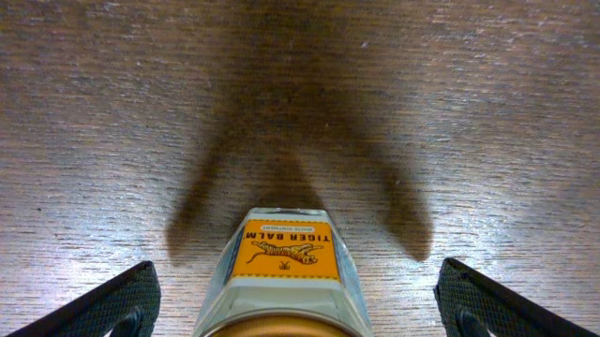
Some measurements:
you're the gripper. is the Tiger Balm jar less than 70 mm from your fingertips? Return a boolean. true
